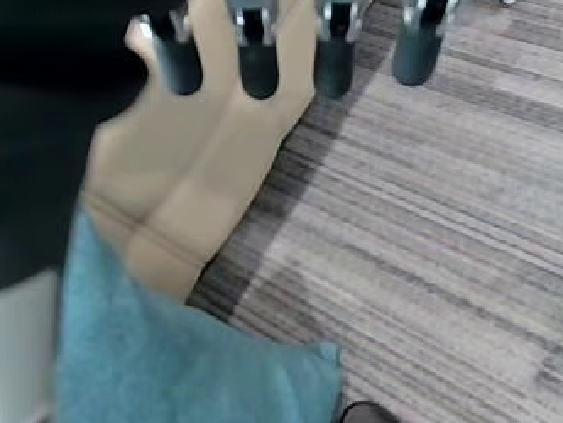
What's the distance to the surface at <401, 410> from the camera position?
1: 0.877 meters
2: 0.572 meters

2

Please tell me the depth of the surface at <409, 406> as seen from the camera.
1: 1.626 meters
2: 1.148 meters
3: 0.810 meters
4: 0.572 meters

4

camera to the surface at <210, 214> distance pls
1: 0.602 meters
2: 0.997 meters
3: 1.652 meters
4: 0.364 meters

1

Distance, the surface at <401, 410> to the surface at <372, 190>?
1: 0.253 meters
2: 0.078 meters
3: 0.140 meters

1

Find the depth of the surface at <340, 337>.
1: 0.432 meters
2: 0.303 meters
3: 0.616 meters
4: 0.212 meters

3

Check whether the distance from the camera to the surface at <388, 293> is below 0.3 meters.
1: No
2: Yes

1

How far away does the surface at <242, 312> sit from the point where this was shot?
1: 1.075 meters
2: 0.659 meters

2

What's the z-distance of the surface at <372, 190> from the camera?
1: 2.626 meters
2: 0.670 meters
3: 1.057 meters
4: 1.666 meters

2

